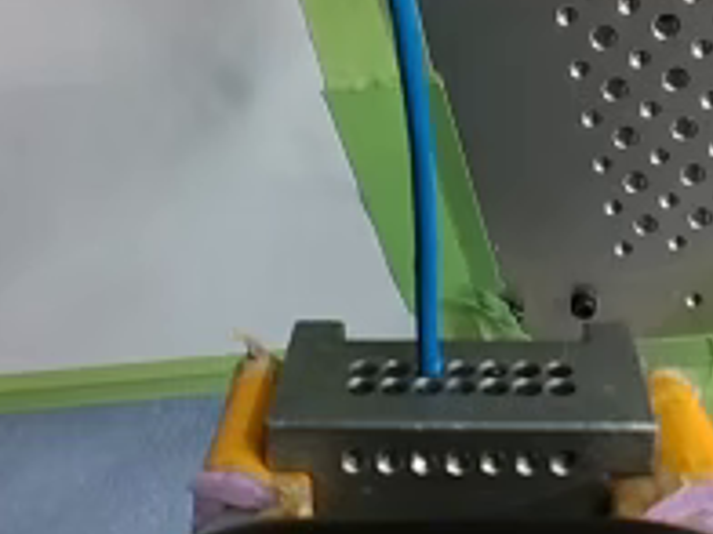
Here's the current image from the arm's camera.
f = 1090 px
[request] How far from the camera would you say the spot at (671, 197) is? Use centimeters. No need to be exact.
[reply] approximately 39 centimeters
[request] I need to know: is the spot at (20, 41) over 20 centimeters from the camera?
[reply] yes
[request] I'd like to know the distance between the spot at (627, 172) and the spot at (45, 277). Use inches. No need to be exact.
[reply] approximately 10 inches
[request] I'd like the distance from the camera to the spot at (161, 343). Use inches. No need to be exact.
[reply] approximately 20 inches
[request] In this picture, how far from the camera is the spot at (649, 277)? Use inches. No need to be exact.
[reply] approximately 16 inches
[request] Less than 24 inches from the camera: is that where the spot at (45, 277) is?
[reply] yes
